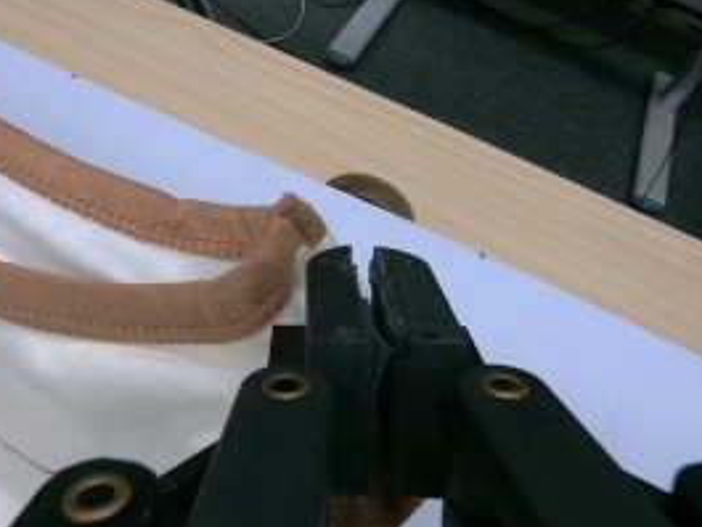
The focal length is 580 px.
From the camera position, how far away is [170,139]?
24.7 centimetres

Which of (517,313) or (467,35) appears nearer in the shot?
(517,313)

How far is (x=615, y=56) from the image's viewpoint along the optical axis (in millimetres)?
1570

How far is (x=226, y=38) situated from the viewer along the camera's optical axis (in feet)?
1.066

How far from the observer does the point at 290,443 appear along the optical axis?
0.061m

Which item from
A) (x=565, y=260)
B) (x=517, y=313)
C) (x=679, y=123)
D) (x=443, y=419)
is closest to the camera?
(x=443, y=419)

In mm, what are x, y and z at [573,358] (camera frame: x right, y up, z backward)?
(88, -38, -234)

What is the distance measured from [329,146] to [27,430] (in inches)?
7.70

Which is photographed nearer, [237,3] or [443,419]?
[443,419]

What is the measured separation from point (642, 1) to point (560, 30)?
38.3 cm

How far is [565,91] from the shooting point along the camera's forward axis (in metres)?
1.439

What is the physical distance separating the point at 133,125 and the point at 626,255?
0.828ft

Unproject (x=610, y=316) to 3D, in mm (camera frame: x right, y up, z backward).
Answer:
(109, -22, -249)

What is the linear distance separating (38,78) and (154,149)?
0.218 feet

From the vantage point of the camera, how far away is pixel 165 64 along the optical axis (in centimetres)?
30.2

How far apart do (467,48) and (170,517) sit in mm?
1516

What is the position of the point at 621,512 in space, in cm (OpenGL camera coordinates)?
(2.4, -2.2, -5.3)

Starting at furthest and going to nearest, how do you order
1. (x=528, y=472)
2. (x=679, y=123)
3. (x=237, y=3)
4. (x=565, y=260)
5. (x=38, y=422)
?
(x=679, y=123), (x=237, y=3), (x=565, y=260), (x=38, y=422), (x=528, y=472)

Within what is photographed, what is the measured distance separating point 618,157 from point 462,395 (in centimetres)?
143.8

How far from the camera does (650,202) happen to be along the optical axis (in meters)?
1.252

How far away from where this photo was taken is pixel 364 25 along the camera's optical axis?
1344mm

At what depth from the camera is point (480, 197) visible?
0.305m

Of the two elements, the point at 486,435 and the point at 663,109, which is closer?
the point at 486,435
